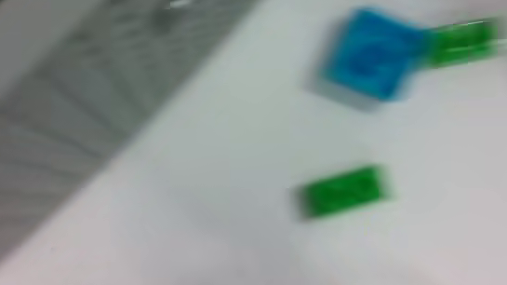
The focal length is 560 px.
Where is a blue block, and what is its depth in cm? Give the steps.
Pixel: (380, 50)
Edges: (338, 38), (413, 70)
Apparent size = √((413 - 338)² + (70 - 38)²) = 82 px
True size ≈ 3.4 cm
Distance = focal length · true size / apparent size = 560 · 3.4 / 82 = 23.2 cm
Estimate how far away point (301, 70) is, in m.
0.246
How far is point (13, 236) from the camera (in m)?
0.202
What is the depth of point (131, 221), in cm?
23.7
